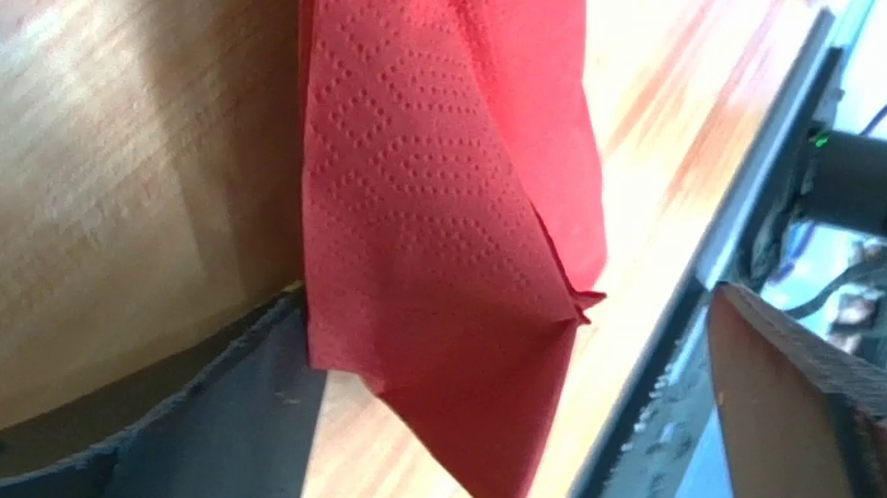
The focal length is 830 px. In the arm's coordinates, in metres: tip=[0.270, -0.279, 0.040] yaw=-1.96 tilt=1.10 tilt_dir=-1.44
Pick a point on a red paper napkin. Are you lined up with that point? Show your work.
Red paper napkin: pixel (451, 161)
Going straight down, the gripper lands at: (518, 303)
Gap right in the picture ~ -0.013 m
Gap up in the picture ~ 0.031 m
Picture right, in the arm's axes = (cos(yaw), sin(yaw)) = (cos(-1.96), sin(-1.96)) = (-0.379, -0.925)
Picture up, in the arm's axes = (-sin(yaw), cos(yaw)) = (0.925, -0.379)
Move = gap right * picture right + gap up * picture up = -0.013 * (-0.379, -0.925) + 0.031 * (0.925, -0.379) = (0.034, 0.000) m
New position = tip + move = (0.270, -0.279) + (0.034, 0.000) = (0.304, -0.279) m
Length of the move = sqrt(0.034**2 + 0.000**2) = 0.034 m
Lined up (within 0.02 m)? 0.034 >= 0.02, so no
